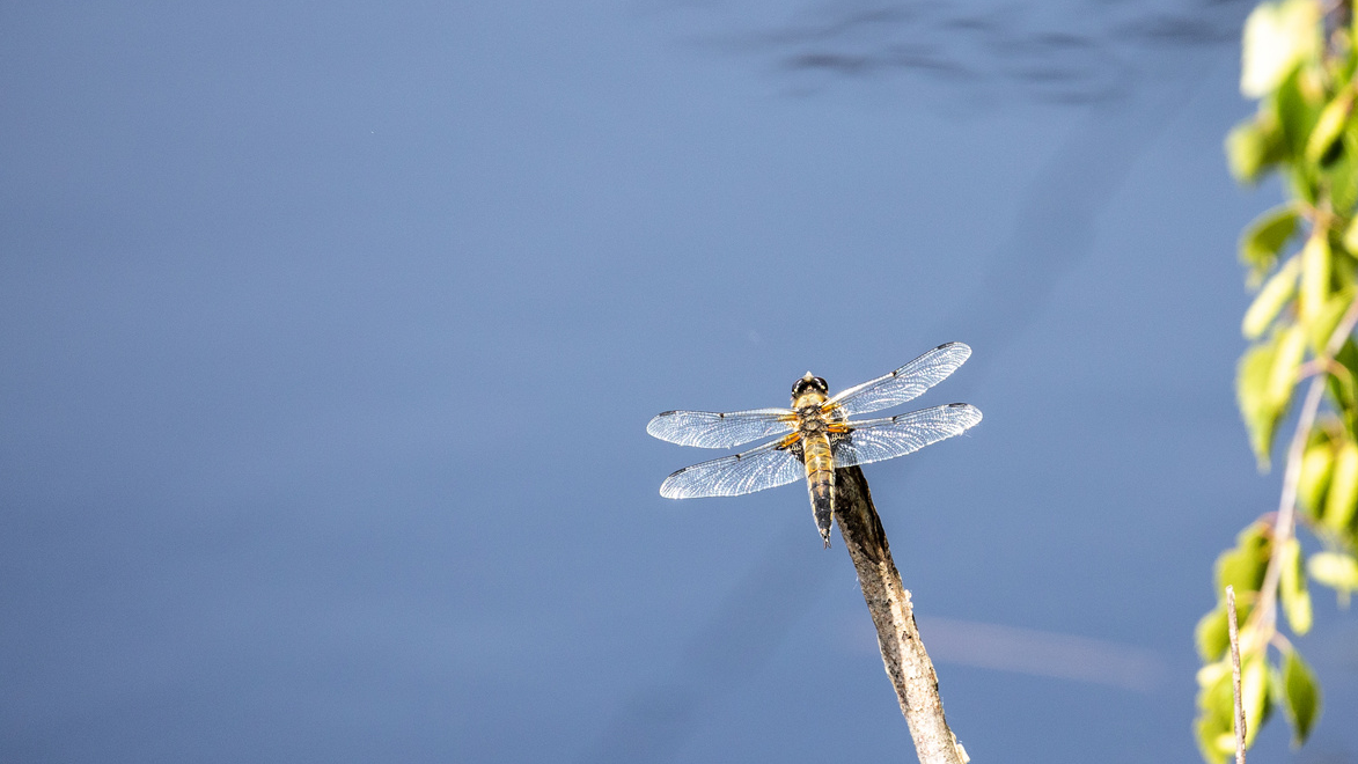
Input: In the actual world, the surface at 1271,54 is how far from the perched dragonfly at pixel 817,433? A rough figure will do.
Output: 161 mm
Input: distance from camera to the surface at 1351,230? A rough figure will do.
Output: 455 mm
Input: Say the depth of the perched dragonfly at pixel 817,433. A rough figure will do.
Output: 376 mm
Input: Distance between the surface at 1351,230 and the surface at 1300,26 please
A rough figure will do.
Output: 74 mm
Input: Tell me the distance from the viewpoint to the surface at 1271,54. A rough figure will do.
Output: 407 mm
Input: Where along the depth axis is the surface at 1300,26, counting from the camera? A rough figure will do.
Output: 405 mm
